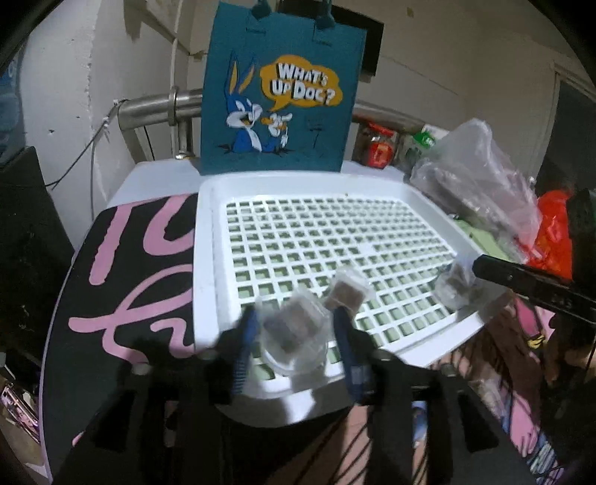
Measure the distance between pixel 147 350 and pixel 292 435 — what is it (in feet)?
0.358

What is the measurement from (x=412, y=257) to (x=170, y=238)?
25.4 centimetres

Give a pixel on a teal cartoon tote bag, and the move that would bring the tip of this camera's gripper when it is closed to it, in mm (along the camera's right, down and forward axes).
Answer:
[282,93], offset (-20, -288, 172)

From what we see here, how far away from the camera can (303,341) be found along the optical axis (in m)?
0.121

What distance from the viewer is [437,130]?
455 millimetres

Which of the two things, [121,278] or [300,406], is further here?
[121,278]

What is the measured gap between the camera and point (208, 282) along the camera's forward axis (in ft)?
0.445

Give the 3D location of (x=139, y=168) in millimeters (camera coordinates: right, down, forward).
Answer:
(-298, -161, 341)

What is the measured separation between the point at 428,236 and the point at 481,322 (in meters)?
0.155

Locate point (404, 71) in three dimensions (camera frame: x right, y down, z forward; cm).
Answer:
(84.8, -140.1, 120.6)

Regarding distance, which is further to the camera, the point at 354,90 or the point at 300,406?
the point at 354,90

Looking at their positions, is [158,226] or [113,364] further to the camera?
[158,226]

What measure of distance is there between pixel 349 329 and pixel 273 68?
0.369 metres

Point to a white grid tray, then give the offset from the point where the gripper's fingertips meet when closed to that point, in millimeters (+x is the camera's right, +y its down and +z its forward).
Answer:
(205, 261), offset (-62, -29, 18)

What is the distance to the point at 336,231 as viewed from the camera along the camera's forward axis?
238 millimetres

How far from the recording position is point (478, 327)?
131 mm

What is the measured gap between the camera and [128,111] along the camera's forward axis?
0.273 m

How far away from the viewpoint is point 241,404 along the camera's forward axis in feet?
0.280

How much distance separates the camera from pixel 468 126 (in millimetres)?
283

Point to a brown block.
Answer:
(294, 328)
